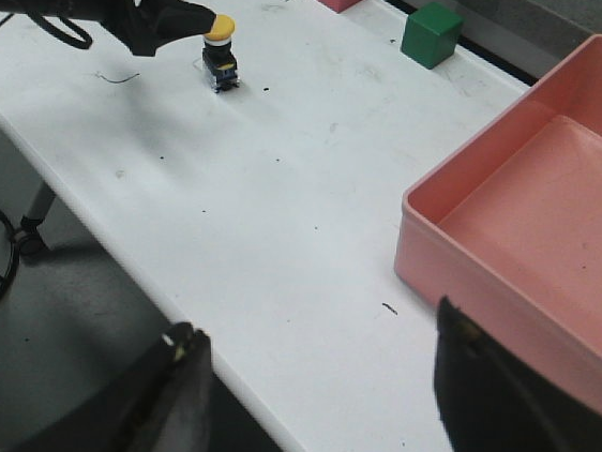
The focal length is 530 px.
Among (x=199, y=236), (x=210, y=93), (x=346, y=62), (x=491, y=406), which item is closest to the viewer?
(x=491, y=406)

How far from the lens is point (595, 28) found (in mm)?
534

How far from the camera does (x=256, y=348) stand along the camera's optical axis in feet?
1.406

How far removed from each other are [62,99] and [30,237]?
823mm

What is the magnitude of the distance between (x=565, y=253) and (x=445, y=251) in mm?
172

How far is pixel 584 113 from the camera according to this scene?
569 mm

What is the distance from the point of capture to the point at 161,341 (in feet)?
0.338

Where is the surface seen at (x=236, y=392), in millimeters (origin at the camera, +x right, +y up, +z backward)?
(-50, -129, -416)

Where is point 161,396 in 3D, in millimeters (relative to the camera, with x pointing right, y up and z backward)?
(-23, -28, -87)

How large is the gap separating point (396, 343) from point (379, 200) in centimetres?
14.7

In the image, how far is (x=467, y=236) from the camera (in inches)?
19.33

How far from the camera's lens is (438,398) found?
11.4 cm

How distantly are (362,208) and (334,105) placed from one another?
0.475 ft

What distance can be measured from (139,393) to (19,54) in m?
0.645

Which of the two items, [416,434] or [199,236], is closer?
[416,434]

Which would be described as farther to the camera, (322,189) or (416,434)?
(322,189)

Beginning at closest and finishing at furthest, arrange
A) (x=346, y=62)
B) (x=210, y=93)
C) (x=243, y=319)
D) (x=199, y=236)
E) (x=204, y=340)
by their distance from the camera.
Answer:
(x=204, y=340)
(x=243, y=319)
(x=199, y=236)
(x=210, y=93)
(x=346, y=62)

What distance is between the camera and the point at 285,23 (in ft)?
2.204

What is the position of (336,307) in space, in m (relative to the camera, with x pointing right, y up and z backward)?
(0.031, -0.070, -0.452)

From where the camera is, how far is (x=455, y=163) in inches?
16.92

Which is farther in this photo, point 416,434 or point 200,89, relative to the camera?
point 200,89

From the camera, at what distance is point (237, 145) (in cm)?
55.1

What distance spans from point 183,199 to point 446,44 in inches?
14.11
